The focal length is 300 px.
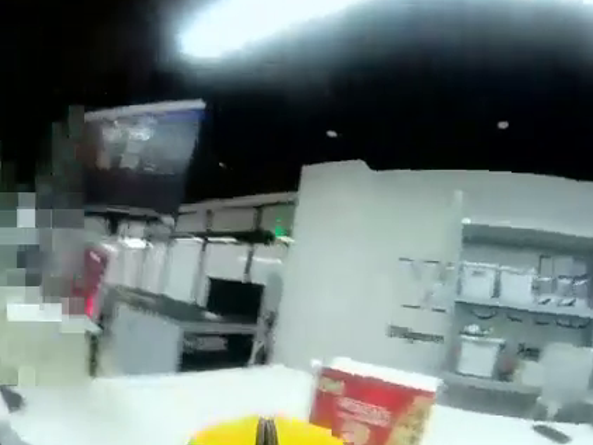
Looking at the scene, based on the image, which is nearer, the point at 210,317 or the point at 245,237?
the point at 210,317

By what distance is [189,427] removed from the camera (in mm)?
447

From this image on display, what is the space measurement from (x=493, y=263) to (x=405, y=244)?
2.911 ft

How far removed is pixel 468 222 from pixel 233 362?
7.759 ft

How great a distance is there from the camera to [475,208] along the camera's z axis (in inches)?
97.73

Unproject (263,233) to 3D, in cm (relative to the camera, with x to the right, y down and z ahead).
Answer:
(-47.1, 16.1, 424.1)

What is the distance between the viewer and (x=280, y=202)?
4.265 metres

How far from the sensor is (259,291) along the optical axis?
354.7 cm

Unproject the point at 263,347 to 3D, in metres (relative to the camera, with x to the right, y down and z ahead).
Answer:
(-0.307, 1.190, 2.642)

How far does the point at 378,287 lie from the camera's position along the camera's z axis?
8.910 feet

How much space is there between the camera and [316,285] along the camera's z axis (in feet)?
9.219

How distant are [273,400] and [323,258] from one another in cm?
218.4

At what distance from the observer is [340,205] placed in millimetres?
2983

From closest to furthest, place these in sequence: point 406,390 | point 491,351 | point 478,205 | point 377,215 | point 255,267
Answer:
point 406,390 → point 491,351 → point 478,205 → point 377,215 → point 255,267

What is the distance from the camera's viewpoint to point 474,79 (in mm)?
1667

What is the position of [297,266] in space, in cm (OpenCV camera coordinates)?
(0.8, 43.8, 296.6)

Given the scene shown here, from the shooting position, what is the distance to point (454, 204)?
2604 mm

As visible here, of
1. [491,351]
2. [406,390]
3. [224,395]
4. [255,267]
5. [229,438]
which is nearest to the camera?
[229,438]

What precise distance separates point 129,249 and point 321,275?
453.7 cm

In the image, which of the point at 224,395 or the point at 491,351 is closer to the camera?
the point at 224,395

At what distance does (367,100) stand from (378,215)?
1.196m

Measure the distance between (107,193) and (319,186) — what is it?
2605 mm

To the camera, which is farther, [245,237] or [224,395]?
[245,237]
